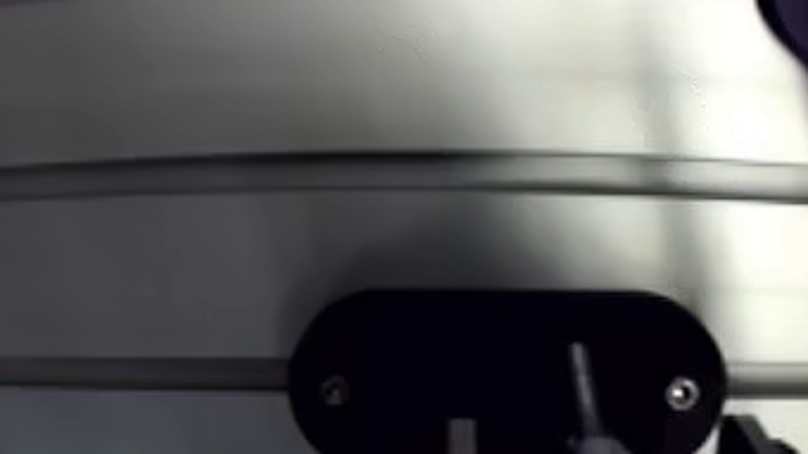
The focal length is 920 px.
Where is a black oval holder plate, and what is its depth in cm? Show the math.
Position in the image: (419, 357)
Endpoints: (288, 385), (723, 385)
Span in the image = 723 − 288 = 435 px
Physical span ≈ 10.3 cm
Distance from the camera = focal length × physical span / span in the image = 920 × 10.3 / 435 = 21.8 cm
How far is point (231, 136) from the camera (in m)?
0.20
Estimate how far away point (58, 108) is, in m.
0.20
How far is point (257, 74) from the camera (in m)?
0.20
